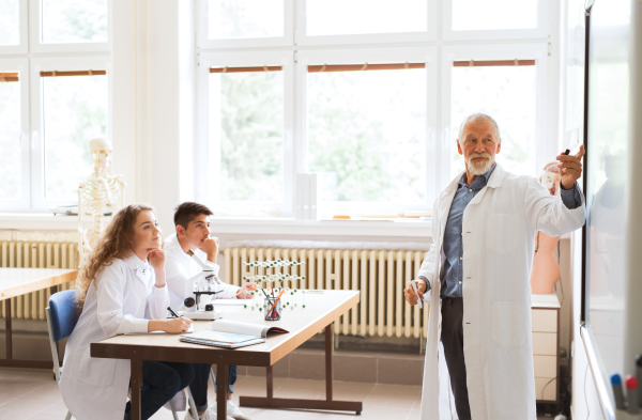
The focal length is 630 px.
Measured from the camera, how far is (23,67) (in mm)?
5039

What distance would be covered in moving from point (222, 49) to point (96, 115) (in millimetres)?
1150

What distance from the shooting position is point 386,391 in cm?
414

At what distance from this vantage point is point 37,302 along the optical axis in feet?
15.5

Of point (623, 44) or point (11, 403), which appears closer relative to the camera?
point (623, 44)

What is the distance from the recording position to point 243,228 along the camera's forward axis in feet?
14.7

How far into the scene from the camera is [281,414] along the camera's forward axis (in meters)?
3.69

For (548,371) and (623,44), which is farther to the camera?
(548,371)

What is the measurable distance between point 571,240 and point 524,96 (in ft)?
3.88

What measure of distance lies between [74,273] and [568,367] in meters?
3.24

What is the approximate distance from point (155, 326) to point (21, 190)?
3.18 meters

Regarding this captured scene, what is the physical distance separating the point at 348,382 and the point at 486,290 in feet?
7.10

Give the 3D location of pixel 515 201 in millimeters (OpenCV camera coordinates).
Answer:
(752, -33, 2443)

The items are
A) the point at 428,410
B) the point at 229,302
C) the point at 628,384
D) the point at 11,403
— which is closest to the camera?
the point at 628,384

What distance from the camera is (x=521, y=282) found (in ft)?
7.91

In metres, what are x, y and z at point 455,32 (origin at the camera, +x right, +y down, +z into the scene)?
(0.93, -1.24, 4.39)

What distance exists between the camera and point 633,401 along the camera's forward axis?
40.2 inches

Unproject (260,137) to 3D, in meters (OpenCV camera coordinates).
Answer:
(-0.46, -0.55, 4.76)

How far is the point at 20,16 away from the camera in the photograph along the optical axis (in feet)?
16.5

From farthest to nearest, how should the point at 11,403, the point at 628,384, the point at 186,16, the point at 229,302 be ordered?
the point at 186,16 > the point at 11,403 > the point at 229,302 > the point at 628,384

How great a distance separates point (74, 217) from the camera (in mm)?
4707

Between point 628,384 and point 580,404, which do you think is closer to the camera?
point 628,384

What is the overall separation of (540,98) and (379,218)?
53.5 inches
